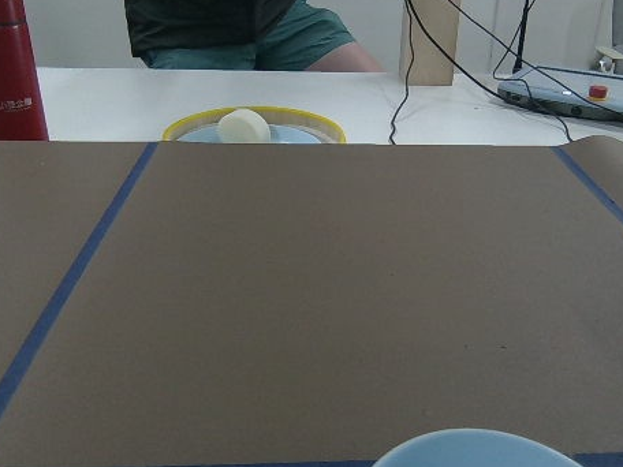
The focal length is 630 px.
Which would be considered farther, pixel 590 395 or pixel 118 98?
pixel 118 98

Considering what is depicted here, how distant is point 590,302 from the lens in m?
0.39

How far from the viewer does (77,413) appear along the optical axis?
0.32 m

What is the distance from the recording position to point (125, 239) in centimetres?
46.3

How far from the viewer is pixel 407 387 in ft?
1.08

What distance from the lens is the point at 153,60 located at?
143.4cm

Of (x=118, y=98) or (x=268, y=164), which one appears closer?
(x=268, y=164)

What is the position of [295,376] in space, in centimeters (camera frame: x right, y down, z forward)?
(-0.8, 7.5, 33.7)

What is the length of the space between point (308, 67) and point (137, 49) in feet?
1.27

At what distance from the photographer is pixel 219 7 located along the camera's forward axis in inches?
55.26

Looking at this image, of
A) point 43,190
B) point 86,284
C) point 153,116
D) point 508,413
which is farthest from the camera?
point 153,116

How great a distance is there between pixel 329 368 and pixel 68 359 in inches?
5.53

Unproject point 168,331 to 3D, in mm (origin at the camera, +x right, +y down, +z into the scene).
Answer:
(-82, 56, 372)

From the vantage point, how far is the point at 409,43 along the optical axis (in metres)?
1.17

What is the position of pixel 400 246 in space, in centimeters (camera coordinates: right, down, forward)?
(6.5, 0.9, 45.4)

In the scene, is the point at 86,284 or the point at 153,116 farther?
the point at 153,116

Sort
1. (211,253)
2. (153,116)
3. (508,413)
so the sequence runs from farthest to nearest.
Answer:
(153,116) → (211,253) → (508,413)

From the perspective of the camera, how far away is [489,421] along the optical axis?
0.31 metres

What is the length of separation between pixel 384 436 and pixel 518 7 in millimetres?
2409

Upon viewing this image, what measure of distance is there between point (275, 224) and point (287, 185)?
0.231 feet

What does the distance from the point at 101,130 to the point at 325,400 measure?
750 millimetres

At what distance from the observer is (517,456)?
0.614ft

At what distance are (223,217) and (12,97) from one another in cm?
33.6
